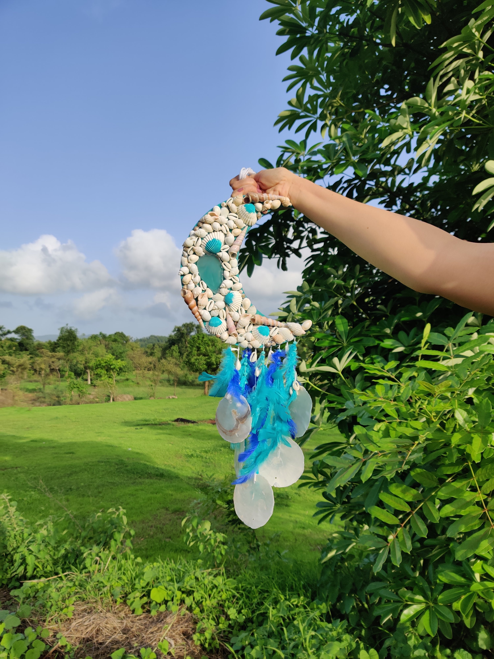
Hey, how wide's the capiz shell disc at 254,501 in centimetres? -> 5.8
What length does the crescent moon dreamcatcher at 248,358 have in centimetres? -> 45.5
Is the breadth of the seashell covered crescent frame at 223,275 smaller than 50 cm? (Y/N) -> Y
